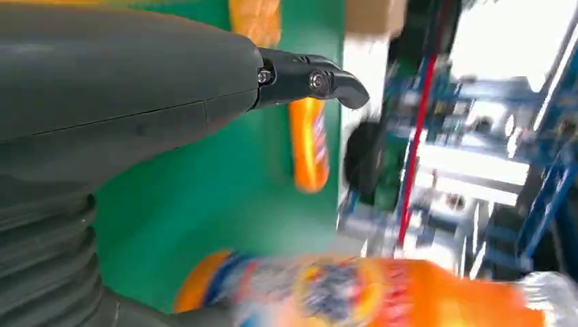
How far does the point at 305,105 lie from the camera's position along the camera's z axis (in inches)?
21.06

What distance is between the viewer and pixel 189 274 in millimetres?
428

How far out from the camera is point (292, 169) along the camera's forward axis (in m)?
0.682
